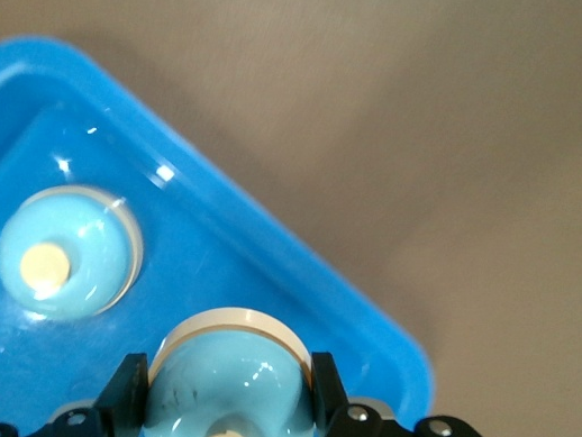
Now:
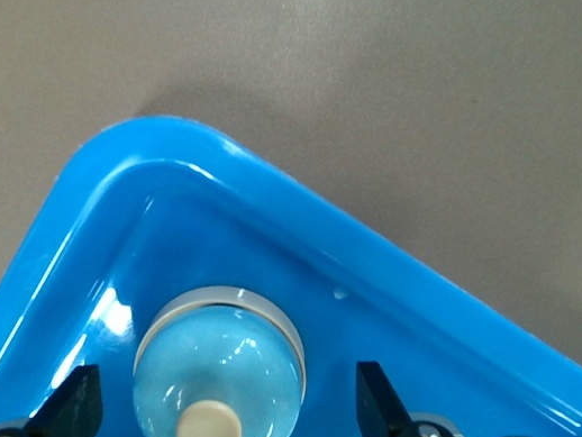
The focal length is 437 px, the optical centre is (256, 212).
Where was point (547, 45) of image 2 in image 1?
[338, 44]
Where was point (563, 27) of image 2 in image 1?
[349, 34]
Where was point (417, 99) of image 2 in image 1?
[246, 67]
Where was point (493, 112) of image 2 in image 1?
[298, 85]
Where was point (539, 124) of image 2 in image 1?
[330, 99]
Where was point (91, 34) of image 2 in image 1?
out of view
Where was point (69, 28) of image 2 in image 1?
out of view
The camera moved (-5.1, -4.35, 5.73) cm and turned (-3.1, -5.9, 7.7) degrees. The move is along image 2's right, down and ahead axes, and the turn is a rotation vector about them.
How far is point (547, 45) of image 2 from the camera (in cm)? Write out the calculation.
Same point in image 1: (338, 44)
Lens distortion: small
Corrected for the turn = (338, 44) rotated by (3.1, 5.9, -7.7) degrees = (362, -1)
Shift in x = 362 - 547 = -185 px
Pixels from centre = 362 - 256 = 106 px
Depth = (focal length * move right - pixels from centre * move ahead) / shift = (437 * (-5.1) - 106 * 5.73) / (-185) = (-2228.7 - 607.38) / (-185) = -2836.08 / (-185) = 15.3 cm
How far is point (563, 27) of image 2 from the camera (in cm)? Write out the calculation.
Same point in image 1: (349, 34)
Lens distortion: small
Corrected for the turn = (349, 34) rotated by (3.1, 5.9, -7.7) degrees = (372, -14)
Shift in x = 372 - 563 = -191 px
Pixels from centre = 372 - 256 = 116 px
Depth = (focal length * move right - pixels from centre * move ahead) / shift = (437 * (-5.1) - 116 * 5.73) / (-191) = (-2228.7 - 664.68) / (-191) = -2893.38 / (-191) = 15.1 cm
